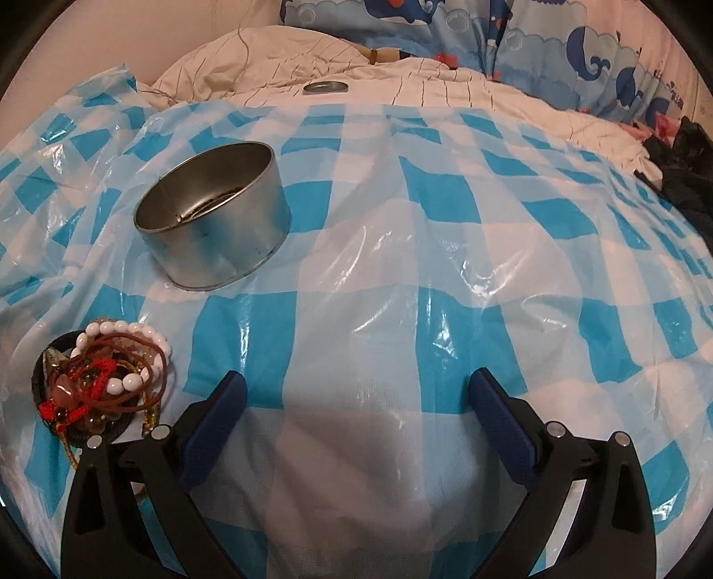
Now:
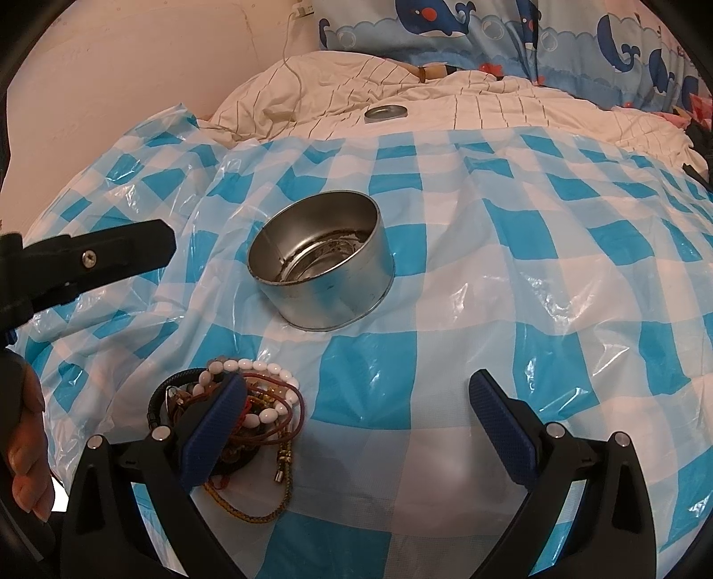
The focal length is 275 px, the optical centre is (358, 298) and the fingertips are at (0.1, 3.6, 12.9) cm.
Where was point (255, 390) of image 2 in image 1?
[130, 355]
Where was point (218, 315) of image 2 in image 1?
[110, 274]
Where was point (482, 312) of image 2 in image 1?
[378, 273]
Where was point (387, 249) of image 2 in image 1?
[283, 203]
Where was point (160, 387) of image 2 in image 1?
[45, 350]
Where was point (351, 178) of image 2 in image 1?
[267, 139]
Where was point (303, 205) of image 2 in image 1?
[205, 157]
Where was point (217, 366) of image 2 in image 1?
[94, 327]
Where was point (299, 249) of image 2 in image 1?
[198, 207]
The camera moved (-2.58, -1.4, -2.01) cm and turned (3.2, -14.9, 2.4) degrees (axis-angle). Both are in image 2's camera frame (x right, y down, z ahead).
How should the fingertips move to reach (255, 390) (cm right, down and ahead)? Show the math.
Same point in image 1: (130, 355)
Lens distortion: too large to triangulate
Depth by eye ~ 13.8 cm
Right of the camera ~ -5.7 cm
Down from the camera ~ 5.0 cm
Offset = (right, down, depth) - fingertips = (-5.7, 5.0, 13.8) - (0.1, 3.6, 12.9) = (-5.8, 1.4, 0.9) cm
Would the fingertips close on that exact spot? no
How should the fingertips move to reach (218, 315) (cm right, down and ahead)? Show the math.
Same point in image 1: (110, 274)
Lens distortion: too large to triangulate
Depth by eye ~ 19.3 cm
Right of the camera ~ -10.8 cm
Down from the camera ~ 1.3 cm
Offset = (right, down, depth) - fingertips = (-10.8, 1.3, 19.3) - (0.1, 3.6, 12.9) = (-10.9, -2.3, 6.4) cm
Would the fingertips close on that exact spot? no
